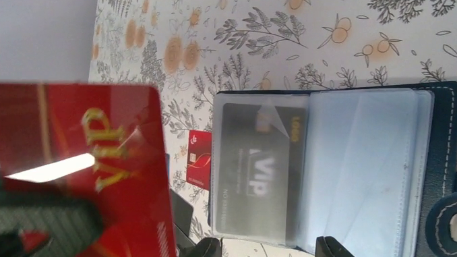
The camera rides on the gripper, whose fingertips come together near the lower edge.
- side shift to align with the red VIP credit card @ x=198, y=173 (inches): left: 3
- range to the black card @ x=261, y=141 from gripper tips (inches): 4
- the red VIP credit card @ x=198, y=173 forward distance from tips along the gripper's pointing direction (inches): 7
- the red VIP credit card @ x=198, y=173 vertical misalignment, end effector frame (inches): down: 3
